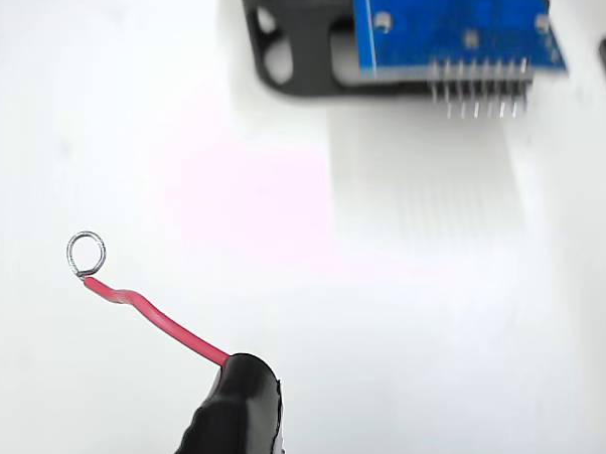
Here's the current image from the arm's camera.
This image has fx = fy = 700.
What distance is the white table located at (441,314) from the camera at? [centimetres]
That's 29 centimetres.

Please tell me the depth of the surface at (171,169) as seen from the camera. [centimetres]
Estimated at 34 centimetres.

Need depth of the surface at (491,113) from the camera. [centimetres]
It's 34 centimetres away.

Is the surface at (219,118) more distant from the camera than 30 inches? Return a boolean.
False

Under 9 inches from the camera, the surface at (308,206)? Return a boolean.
False

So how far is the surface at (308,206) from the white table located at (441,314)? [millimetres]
About 79 millimetres apart.

